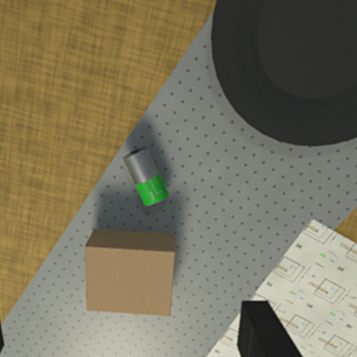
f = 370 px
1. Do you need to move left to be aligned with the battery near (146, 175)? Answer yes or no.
No
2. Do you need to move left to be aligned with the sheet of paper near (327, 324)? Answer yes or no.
No
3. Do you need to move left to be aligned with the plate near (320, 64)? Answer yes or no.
No
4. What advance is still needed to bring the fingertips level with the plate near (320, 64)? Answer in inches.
8.7 in along the approach axis.
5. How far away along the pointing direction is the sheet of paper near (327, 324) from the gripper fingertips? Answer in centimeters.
Still 21.3 cm.
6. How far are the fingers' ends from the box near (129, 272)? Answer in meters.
Distance is 0.208 m.
